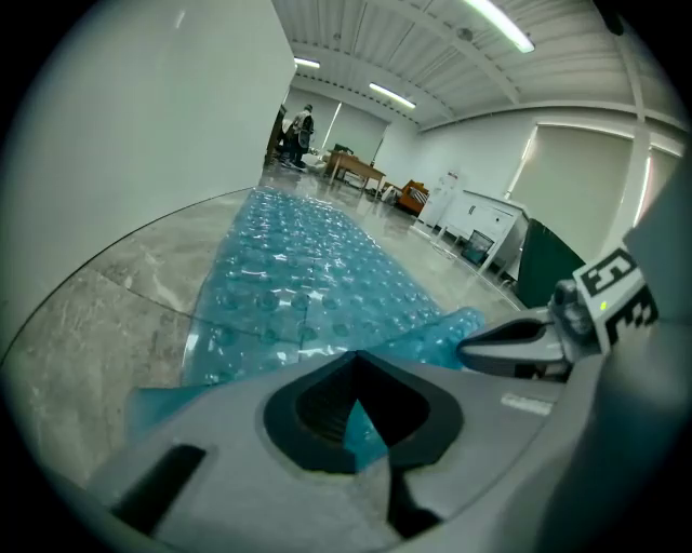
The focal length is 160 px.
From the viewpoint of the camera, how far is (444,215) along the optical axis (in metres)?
2.925

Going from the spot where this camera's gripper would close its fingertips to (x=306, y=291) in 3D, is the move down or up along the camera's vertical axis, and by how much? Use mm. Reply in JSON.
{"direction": "up", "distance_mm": 30}

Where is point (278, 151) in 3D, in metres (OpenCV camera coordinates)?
(-1.996, -3.407, 3.701)

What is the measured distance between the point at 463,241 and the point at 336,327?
2.994 metres

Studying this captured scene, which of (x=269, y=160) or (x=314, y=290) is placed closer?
(x=314, y=290)

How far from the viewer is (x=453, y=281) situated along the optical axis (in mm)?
566

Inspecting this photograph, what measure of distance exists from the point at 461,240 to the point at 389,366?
3.037 meters

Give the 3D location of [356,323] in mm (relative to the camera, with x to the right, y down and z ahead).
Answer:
(7, 63, 206)

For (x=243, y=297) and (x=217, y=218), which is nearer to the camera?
(x=243, y=297)

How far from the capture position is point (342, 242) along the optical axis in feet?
1.393

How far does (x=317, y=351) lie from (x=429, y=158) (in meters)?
5.093

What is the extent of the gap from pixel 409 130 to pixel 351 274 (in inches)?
242.70

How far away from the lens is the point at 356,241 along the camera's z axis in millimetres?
476

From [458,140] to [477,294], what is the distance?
417.4 centimetres

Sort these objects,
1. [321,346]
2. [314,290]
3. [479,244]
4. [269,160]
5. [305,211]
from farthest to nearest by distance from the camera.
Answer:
[269,160], [479,244], [305,211], [314,290], [321,346]

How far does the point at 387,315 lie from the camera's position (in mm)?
246

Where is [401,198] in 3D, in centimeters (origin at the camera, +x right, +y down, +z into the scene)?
(110.9, -166.4, 329.4)

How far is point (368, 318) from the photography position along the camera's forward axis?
0.735 feet

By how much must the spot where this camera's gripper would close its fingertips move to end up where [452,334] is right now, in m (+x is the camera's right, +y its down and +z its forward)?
(0.117, 0.020, 0.066)

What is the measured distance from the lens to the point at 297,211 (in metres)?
0.524

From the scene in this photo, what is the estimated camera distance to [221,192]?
0.396 m

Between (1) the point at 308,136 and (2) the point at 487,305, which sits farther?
(1) the point at 308,136

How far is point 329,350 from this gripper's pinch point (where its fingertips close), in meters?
0.056

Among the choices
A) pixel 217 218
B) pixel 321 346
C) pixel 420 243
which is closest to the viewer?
pixel 321 346

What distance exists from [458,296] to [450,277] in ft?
0.500

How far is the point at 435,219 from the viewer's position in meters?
3.003

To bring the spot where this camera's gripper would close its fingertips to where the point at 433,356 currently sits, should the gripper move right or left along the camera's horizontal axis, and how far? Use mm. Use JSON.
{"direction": "right", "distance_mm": 78}
